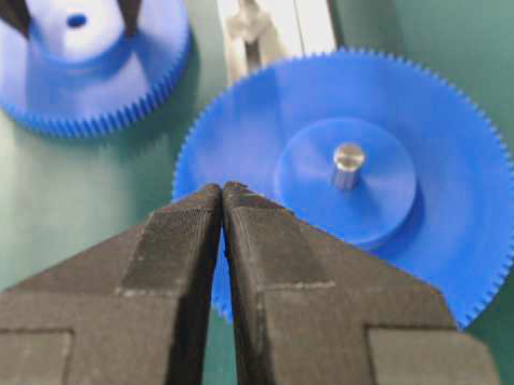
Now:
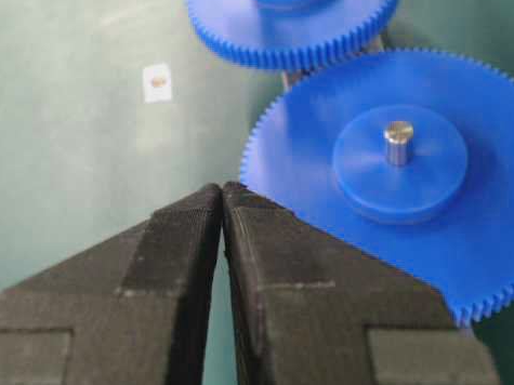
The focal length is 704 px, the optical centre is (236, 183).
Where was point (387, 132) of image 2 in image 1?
[337, 156]
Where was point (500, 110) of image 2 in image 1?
[450, 129]
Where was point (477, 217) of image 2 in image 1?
[423, 247]
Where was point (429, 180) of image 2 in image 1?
[376, 206]
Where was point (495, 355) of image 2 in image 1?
hidden
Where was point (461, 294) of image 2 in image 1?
hidden
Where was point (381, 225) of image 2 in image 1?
hidden
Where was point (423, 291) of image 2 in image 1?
on the gripper
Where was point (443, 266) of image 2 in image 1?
hidden
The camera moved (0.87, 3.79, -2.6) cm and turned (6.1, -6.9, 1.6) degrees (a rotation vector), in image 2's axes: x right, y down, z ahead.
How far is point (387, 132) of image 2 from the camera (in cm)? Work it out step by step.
In image 1: (337, 156)
Lens distortion: small
Corrected for the turn = (337, 156) rotated by (-6.1, 6.9, -1.6) degrees = (426, 227)
Shift in y = 227 - 132 = 95 px
Pixels from centre = 227 - 183 = 44 px
Depth = (focal length · move down - pixels from centre · move ahead) / shift = (704 · 3.79 - 44 · (-2.6)) / 95 = (2668.16 - (-114.4)) / 95 = 2782.56 / 95 = 29.3 cm
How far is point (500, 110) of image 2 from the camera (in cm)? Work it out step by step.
In image 1: (450, 129)
Lens distortion: small
Corrected for the turn = (450, 129) rotated by (-6.1, 6.9, -1.6) degrees = (545, 196)
Shift in y = 196 - 110 = 86 px
Pixels from centre = 196 - 183 = 13 px
Depth = (focal length · move down - pixels from centre · move ahead) / shift = (704 · 3.79 - 13 · (-2.6)) / 86 = (2668.16 - (-33.8)) / 86 = 2701.96 / 86 = 31.4 cm
